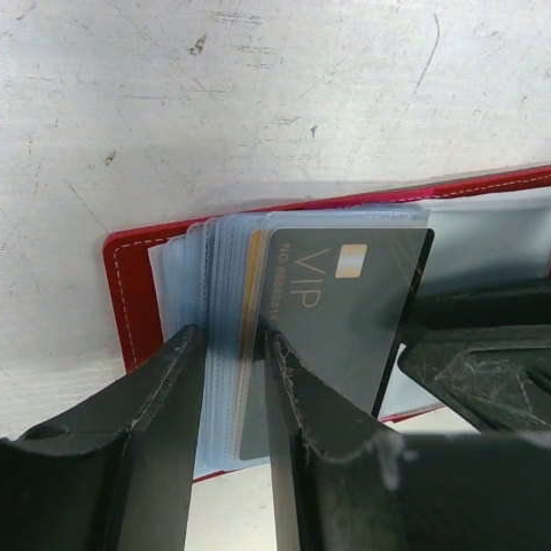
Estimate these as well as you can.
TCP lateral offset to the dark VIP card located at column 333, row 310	Right by 0.03 metres.
